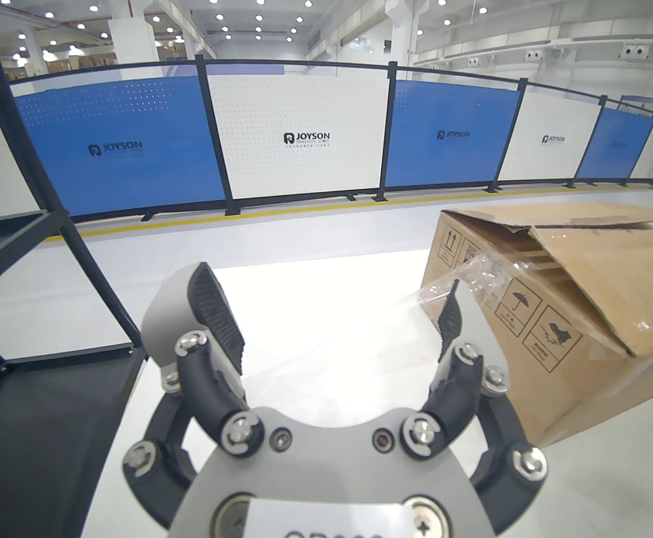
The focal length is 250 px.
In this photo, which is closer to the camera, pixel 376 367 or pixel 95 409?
pixel 376 367

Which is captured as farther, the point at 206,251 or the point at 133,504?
the point at 206,251

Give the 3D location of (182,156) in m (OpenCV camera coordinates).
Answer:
(-1.201, -0.905, 1.892)

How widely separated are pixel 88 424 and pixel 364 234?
5.874 ft

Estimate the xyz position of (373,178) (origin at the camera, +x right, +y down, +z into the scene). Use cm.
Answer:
(41.2, -93.4, 247.3)

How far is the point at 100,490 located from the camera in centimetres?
20.2

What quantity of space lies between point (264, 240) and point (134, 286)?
85.3cm

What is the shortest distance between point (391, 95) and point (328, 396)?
2.541 metres

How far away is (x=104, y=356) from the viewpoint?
1.777 feet

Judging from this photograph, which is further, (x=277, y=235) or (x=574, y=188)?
(x=574, y=188)

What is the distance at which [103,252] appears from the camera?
5.418 ft

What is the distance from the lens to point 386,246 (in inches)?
70.77

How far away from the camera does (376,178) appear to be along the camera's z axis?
248.1cm

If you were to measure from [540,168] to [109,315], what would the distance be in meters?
4.362

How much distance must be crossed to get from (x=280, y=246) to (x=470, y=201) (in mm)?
2138

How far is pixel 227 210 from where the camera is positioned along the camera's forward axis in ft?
7.304

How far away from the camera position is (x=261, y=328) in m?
0.367

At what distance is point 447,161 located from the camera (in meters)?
2.577

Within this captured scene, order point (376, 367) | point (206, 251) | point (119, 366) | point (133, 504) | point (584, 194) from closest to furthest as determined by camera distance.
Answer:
point (133, 504), point (376, 367), point (119, 366), point (206, 251), point (584, 194)

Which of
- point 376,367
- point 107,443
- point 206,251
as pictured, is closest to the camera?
point 376,367

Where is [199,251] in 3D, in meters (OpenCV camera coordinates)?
(-0.942, -0.128, 1.692)

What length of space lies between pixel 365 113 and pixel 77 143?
2.254 metres

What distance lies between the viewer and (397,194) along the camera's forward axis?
105.58 inches
